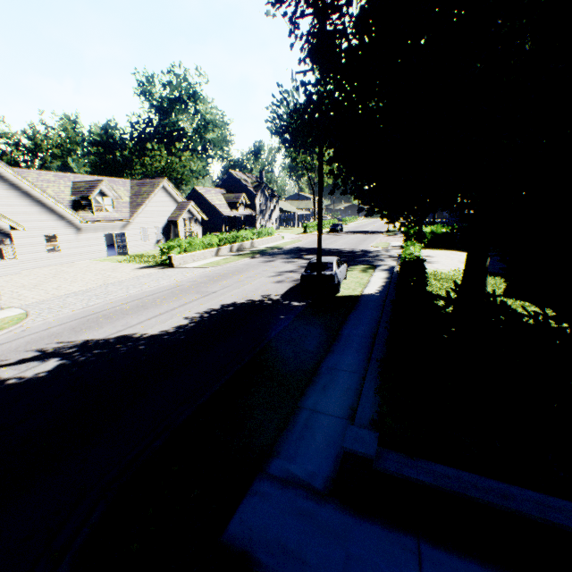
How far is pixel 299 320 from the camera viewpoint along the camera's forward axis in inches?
429

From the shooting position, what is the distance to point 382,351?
6930 mm

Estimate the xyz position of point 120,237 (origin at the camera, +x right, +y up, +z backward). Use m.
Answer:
(-16.15, 4.74, -27.86)

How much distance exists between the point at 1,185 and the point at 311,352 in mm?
25086

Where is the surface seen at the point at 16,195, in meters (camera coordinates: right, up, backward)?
(-19.45, 6.55, -20.64)

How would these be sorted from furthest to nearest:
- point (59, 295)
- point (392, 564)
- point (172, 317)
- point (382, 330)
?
1. point (59, 295)
2. point (172, 317)
3. point (382, 330)
4. point (392, 564)

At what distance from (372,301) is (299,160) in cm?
5191

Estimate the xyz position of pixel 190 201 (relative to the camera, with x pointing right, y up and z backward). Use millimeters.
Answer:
(-11565, 10262, -34750)

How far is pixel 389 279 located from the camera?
56.2ft

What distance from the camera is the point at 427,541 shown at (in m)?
3.63

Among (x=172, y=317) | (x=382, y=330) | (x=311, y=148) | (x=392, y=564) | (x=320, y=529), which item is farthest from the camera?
(x=172, y=317)

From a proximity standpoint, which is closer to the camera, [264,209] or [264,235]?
[264,235]

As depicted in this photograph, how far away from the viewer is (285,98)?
10.1 metres

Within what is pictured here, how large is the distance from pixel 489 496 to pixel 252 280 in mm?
15164

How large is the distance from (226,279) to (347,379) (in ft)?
40.5

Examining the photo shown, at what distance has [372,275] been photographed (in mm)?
18078

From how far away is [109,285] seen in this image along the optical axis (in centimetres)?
1672

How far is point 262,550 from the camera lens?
3.54 m

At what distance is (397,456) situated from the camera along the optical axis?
398 centimetres

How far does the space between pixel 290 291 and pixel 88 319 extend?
29.6 feet

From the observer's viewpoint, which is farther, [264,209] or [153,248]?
[264,209]

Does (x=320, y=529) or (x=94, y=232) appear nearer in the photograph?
(x=320, y=529)

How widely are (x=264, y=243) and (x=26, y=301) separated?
2451cm
